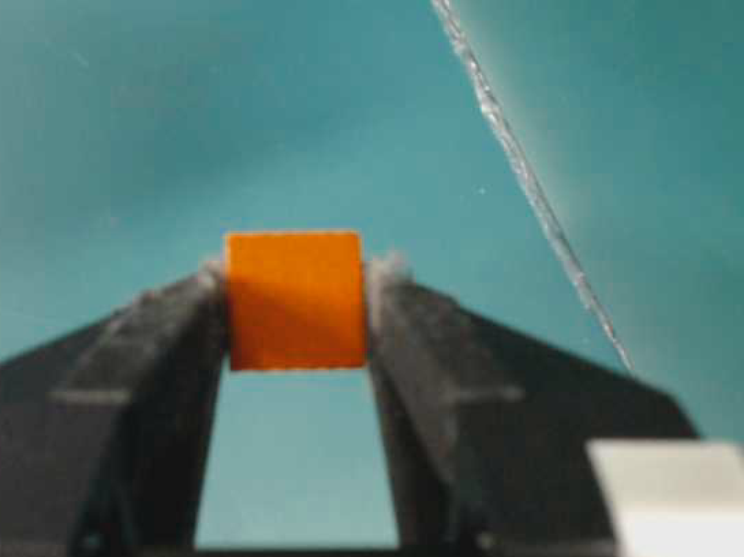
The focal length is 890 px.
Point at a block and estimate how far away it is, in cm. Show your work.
Pixel: (295, 299)
Endpoints: (294, 232), (297, 368)
Apparent size = √((297 - 294)² + (368 - 232)²) = 136 px
Actual size ≈ 2.3 cm
Distance = focal length · actual size / apparent size = 890 · 2.3 / 136 = 15.1 cm
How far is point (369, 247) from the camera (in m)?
0.295
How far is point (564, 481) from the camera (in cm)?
7.8
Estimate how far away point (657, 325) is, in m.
0.303
